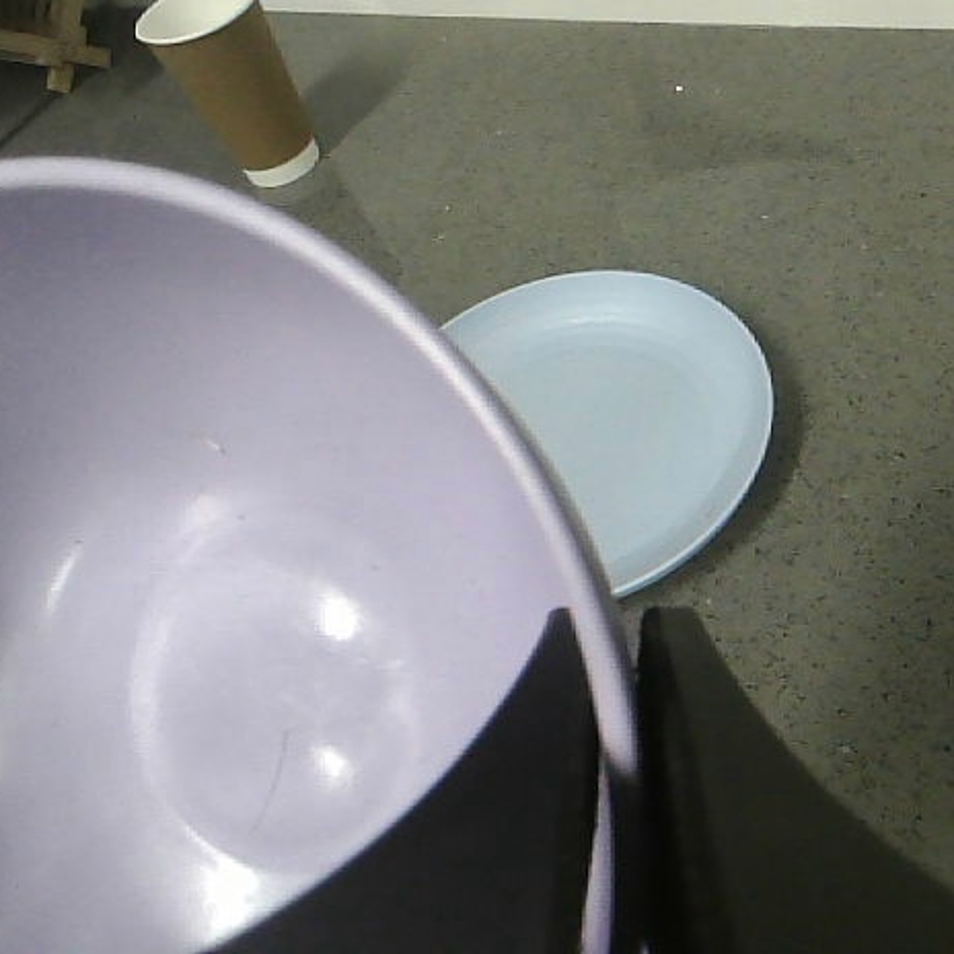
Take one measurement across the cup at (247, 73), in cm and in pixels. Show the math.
Physical size ≈ 7.1 cm
Edge pixels: (200, 111), (278, 50)
Size in pixels = √((278 − 200)² + (111 − 50)²) = 99 px
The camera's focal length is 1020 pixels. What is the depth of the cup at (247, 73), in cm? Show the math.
Depth = focal length × physical size / size in pixels = 1020 × 7.1 / 99 = 73.2 cm
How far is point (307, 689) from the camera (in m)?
0.160
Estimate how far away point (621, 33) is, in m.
0.835
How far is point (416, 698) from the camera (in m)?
0.155
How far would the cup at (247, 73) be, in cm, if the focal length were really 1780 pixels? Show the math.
Depth = focal length × physical size / size in pixels = 1780 × 7.1 / 99 = 127.7 cm
